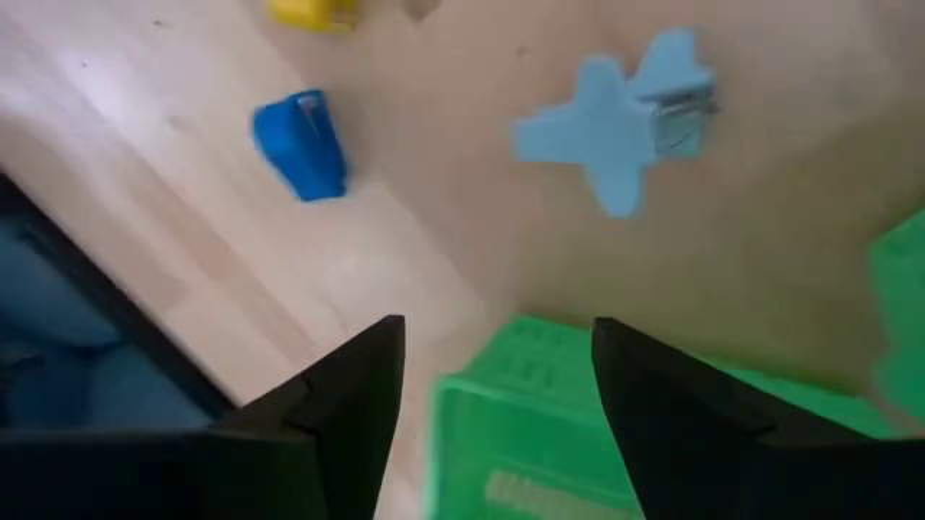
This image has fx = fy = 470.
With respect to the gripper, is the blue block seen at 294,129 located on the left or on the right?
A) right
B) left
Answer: B
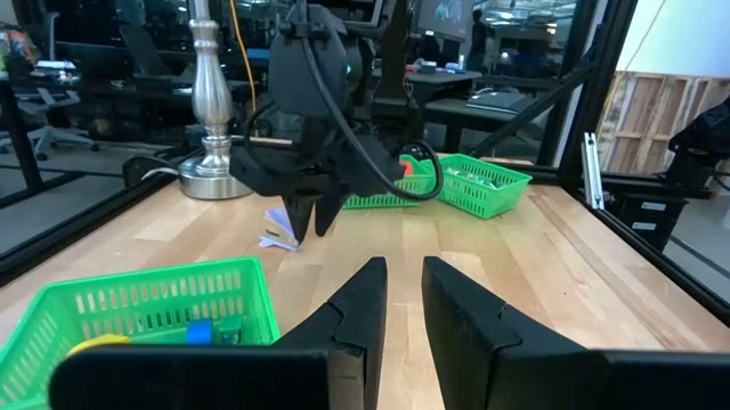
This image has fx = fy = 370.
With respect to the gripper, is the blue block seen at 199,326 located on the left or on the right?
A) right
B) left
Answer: B
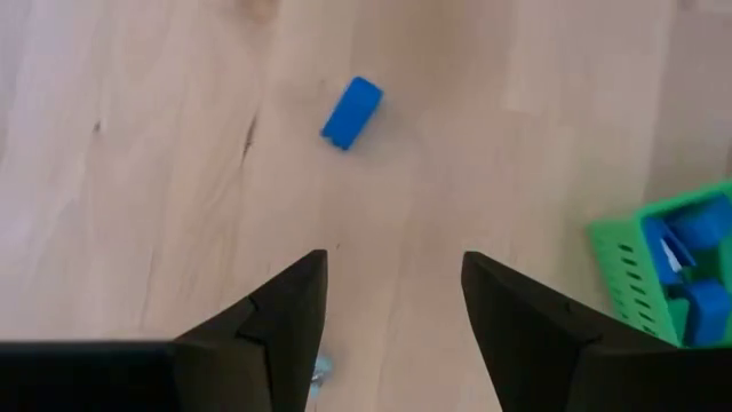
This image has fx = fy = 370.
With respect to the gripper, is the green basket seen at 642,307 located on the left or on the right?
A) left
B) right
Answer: B
